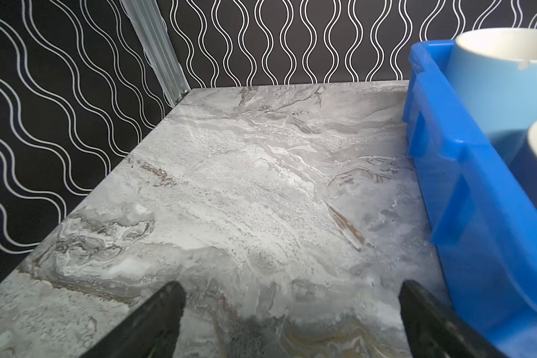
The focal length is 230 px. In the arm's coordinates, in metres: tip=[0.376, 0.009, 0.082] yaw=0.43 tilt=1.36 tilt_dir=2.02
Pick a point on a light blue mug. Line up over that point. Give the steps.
Light blue mug: pixel (515, 72)
Where the gripper would land: (303, 351)
Error right in the image ≈ 0.154 m
Error up in the image ≈ 0.109 m
Image right, in the arm's axes = (cos(yaw), sin(yaw)) = (cos(0.43), sin(0.43)) = (0.909, 0.417)
Image up, in the arm's axes = (-sin(yaw), cos(yaw)) = (-0.417, 0.909)
Move = error right × image right + error up × image up = 0.154 × (0.909, 0.417) + 0.109 × (-0.417, 0.909) = (0.095, 0.163) m
New position = tip + move = (0.376, 0.009) + (0.095, 0.163) = (0.471, 0.172) m
Length of the move = √(0.095² + 0.163²) = 0.189 m
Lined up before the move (within 0.02 m)? 0.189 ≥ 0.02, so no
